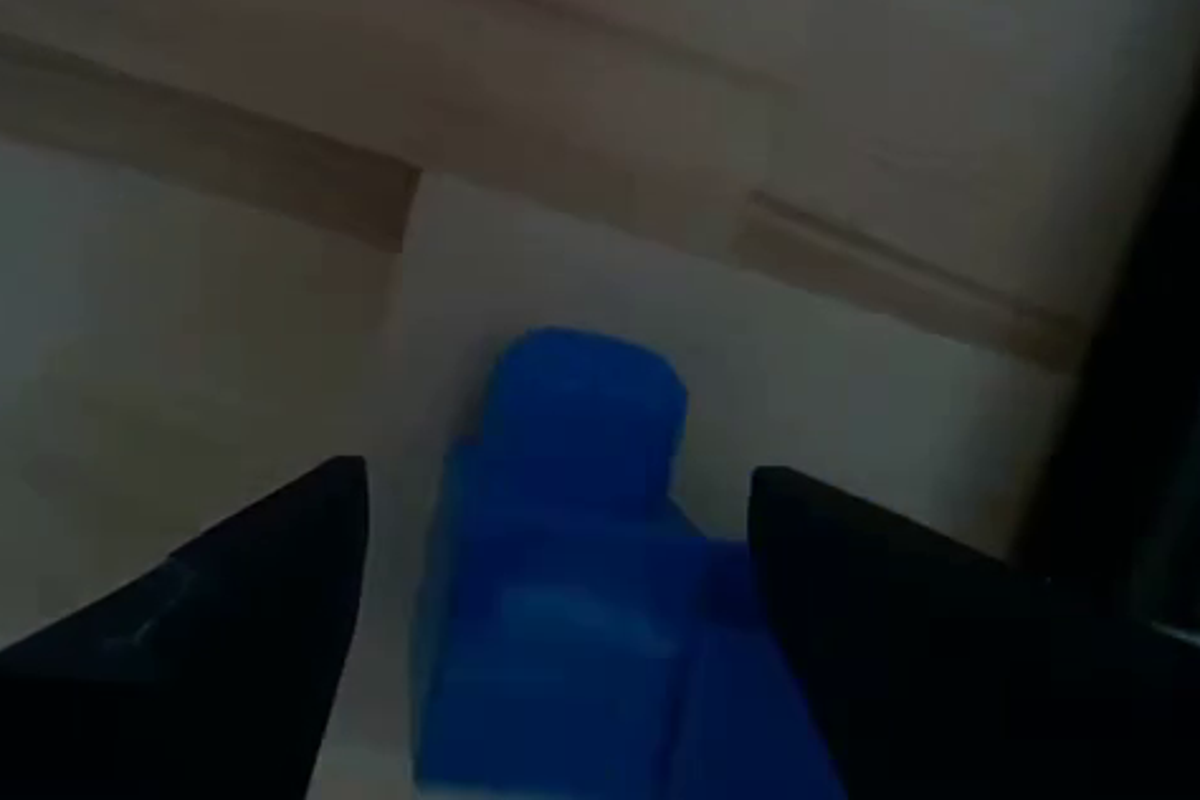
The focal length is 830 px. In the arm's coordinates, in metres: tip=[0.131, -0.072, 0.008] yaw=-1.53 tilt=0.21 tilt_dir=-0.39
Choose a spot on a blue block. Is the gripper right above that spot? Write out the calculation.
Blue block: at (558, 560)
Spot straight below the gripper: (572, 490)
Gap right in the image ≈ -0.003 m
Gap up in the image ≈ -0.007 m
Image right, in the arm's axes = (cos(yaw), sin(yaw)) = (cos(-1.53), sin(-1.53)) = (0.041, -0.999)
Image up, in the arm's axes = (-sin(yaw), cos(yaw)) = (0.999, 0.041)
Move = gap right × image right + gap up × image up = -0.003 × (0.041, -0.999) + (-0.007) × (0.999, 0.041) = (-0.007, 0.003) m
New position = tip + move = (0.131, -0.072) + (-0.007, 0.003) = (0.124, -0.069) m
Length of the move = √((-0.007)² + 0.003²) = 0.008 m
Lined up (within 0.02 m)? 0.008 < 0.02, so yes
